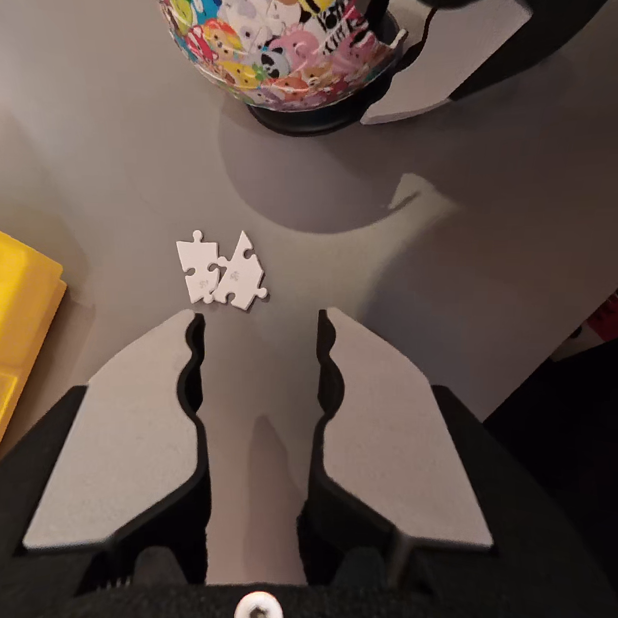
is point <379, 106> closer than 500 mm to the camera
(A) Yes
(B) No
(A) Yes
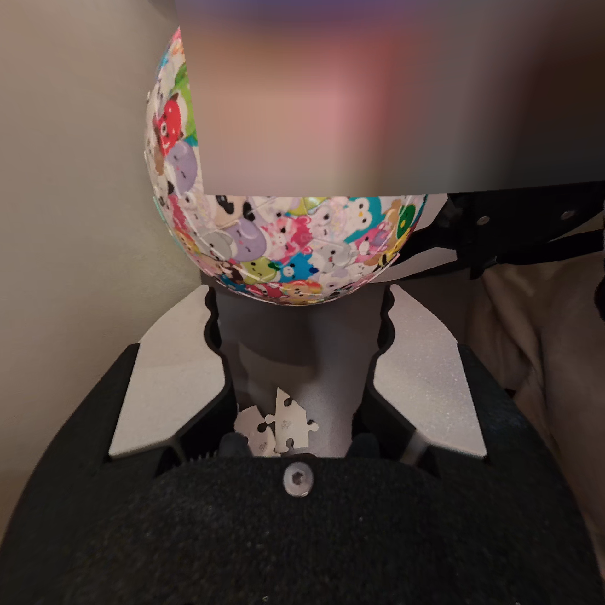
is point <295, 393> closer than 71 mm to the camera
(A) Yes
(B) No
(B) No
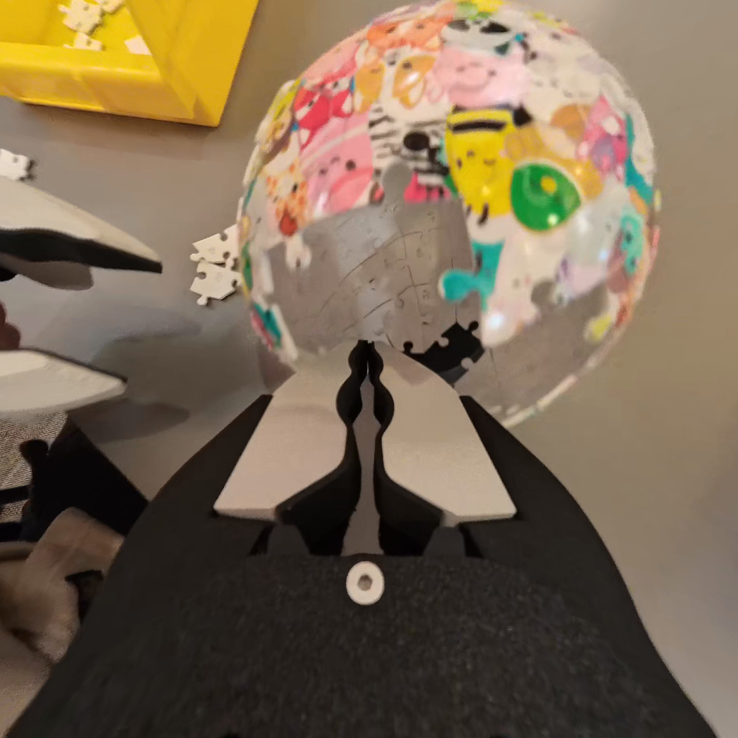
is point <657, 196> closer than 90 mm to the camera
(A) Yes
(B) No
(B) No
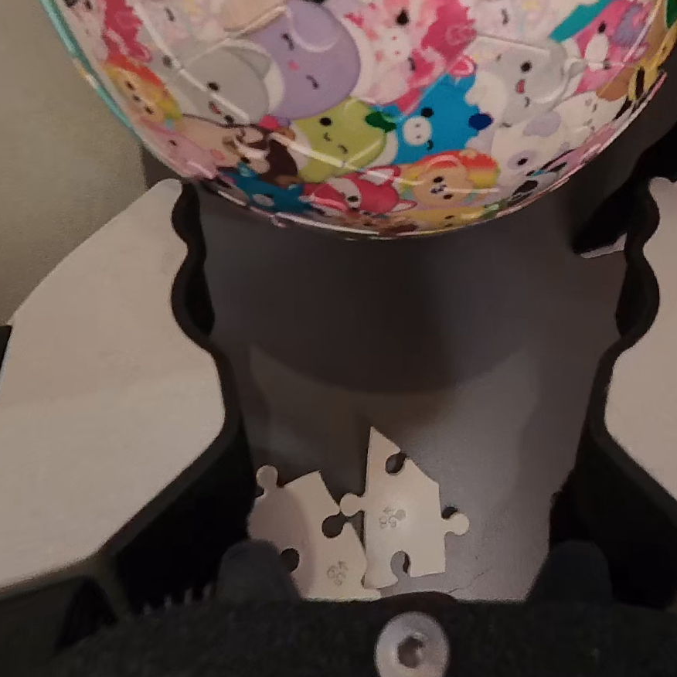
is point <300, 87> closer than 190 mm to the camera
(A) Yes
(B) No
(A) Yes
